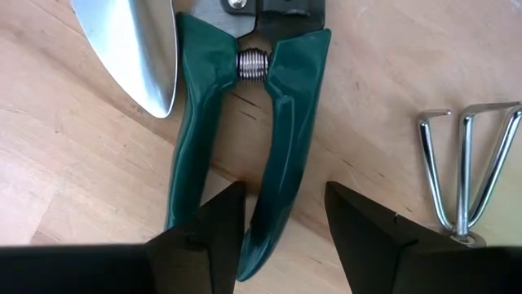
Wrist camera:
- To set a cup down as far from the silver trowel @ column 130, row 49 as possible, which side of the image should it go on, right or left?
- right
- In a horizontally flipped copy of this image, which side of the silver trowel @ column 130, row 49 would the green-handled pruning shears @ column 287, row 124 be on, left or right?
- left
